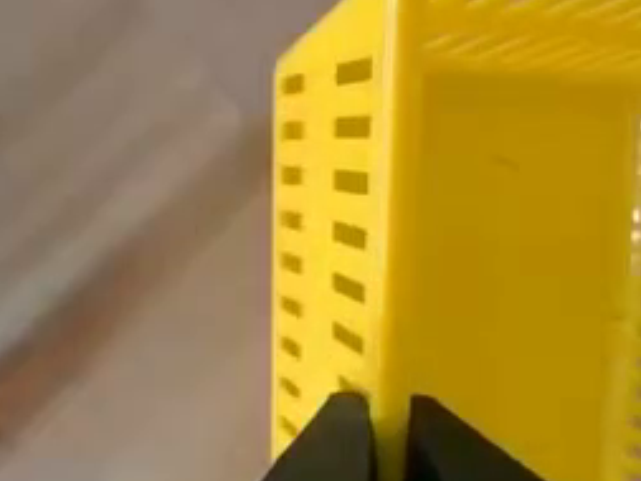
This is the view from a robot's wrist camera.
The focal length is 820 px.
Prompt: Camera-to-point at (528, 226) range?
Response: approx. 6.9 inches

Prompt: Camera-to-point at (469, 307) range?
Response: approx. 6.8 inches

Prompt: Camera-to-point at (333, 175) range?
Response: approx. 4.7 inches

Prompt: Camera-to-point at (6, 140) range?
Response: approx. 6.6 inches

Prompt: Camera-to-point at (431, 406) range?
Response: approx. 3.9 inches

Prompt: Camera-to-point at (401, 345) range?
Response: approx. 3.8 inches

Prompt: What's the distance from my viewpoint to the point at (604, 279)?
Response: approx. 7.2 inches

